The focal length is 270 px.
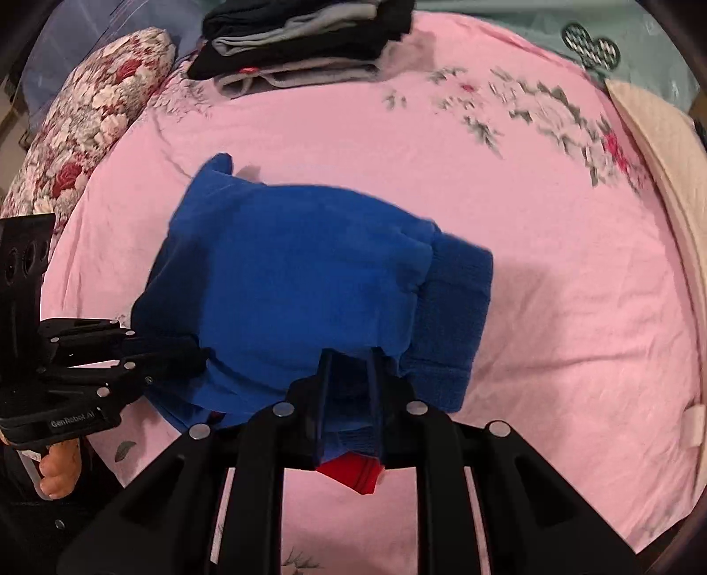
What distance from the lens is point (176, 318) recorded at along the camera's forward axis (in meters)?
0.155

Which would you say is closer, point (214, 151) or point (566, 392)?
point (566, 392)

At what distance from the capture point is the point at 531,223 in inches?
7.84

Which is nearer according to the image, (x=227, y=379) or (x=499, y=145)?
(x=227, y=379)

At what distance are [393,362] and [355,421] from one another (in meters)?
0.036

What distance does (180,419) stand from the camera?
5.19 inches

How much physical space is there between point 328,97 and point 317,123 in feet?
0.175

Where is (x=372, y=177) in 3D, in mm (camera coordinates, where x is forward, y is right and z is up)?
(232, 19, 101)

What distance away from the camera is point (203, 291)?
0.155 m

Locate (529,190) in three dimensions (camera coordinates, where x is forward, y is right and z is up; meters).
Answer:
(0.210, 0.173, 0.095)

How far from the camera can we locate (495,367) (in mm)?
164

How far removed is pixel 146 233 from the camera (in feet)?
0.824

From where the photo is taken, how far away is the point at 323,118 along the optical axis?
0.873 feet

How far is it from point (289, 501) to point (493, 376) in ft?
0.537

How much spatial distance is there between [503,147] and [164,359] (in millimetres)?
345

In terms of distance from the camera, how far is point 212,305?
0.151m

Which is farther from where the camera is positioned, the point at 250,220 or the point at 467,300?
the point at 250,220
